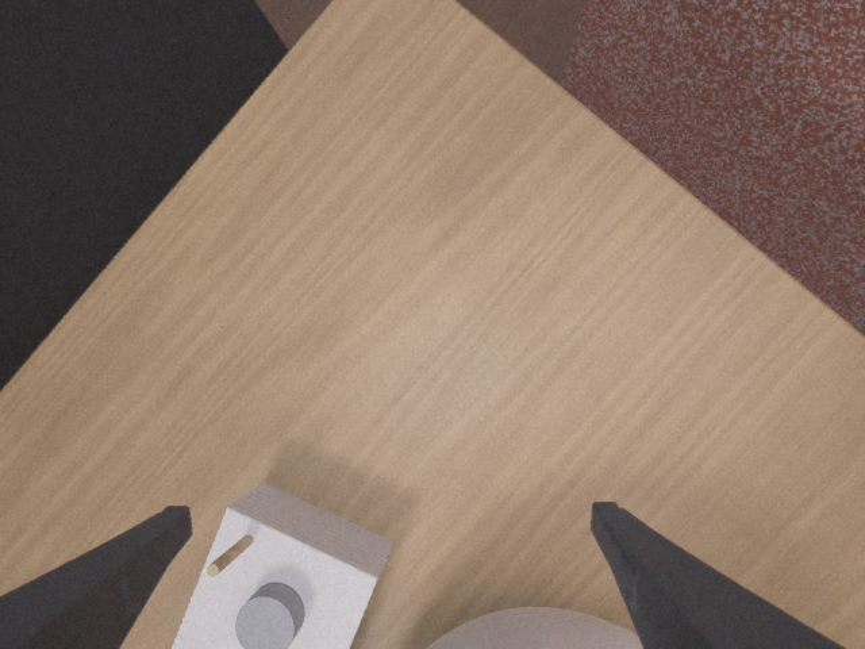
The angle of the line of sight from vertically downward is 6 deg.
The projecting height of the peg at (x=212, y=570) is 2.6 cm.
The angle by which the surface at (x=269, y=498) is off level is 90 deg.
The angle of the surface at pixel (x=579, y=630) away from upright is 8 deg.
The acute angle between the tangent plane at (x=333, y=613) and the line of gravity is 90 deg.
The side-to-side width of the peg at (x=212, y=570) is 0.5 cm.
